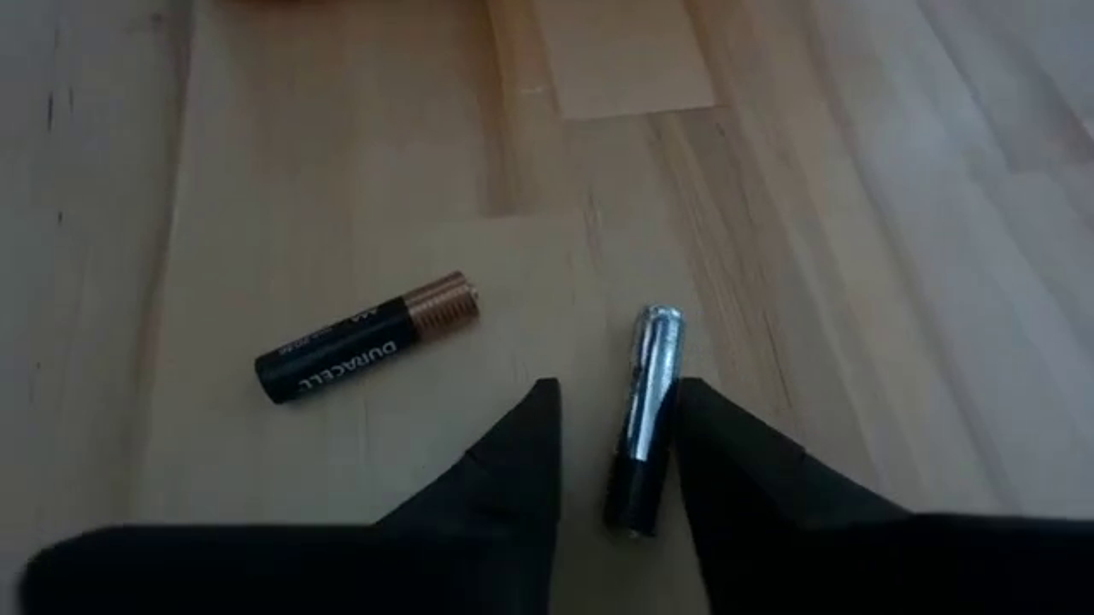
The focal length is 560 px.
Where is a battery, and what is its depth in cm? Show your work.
Position in the image: (339, 351)
Edge pixels: (262, 384), (476, 292)
Apparent span = sqrt((476 - 262)**2 + (384 - 292)**2) = 233 px
True span ~ 4.0 cm
Depth = focal length * true span / apparent span = 560 * 4.0 / 233 = 9.6 cm
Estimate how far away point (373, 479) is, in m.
0.095
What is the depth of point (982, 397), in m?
0.105
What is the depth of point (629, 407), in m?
0.100
